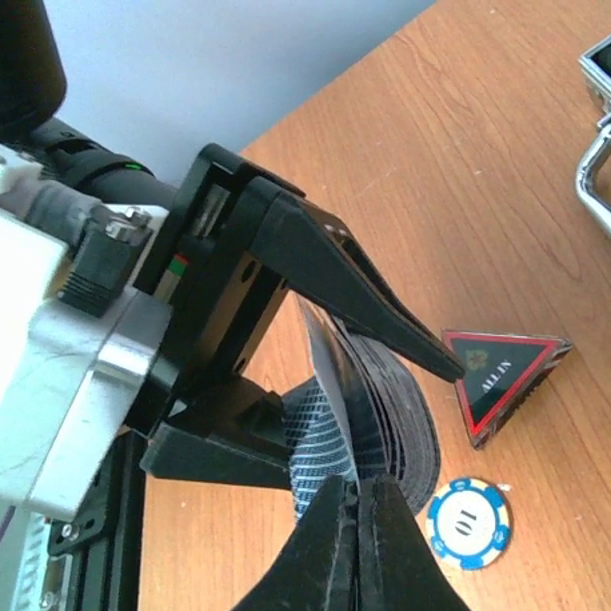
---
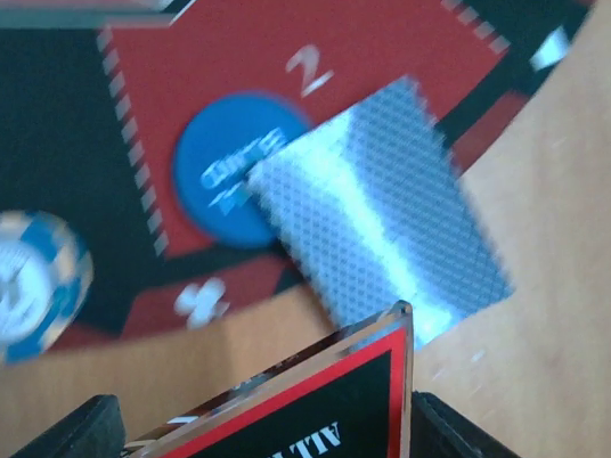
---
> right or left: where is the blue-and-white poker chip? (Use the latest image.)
left
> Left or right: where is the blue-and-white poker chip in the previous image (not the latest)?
right
